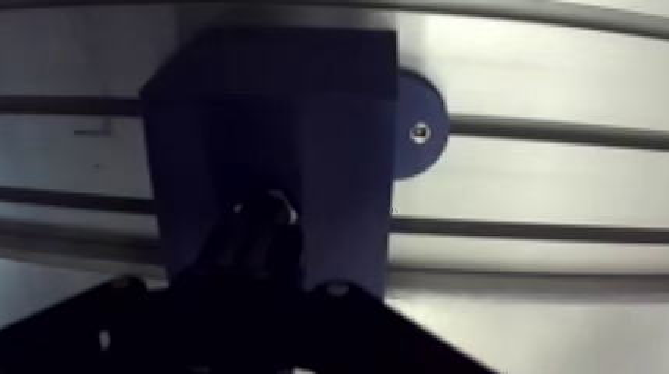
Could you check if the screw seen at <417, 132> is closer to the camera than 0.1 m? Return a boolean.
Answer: False
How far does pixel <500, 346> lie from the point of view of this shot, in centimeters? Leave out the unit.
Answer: 28.5
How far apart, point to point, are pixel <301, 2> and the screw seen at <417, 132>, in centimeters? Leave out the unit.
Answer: 6.7
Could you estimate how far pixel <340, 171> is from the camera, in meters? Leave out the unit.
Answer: 0.172
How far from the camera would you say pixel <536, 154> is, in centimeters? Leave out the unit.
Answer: 24.0
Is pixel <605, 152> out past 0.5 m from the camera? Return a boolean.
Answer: False
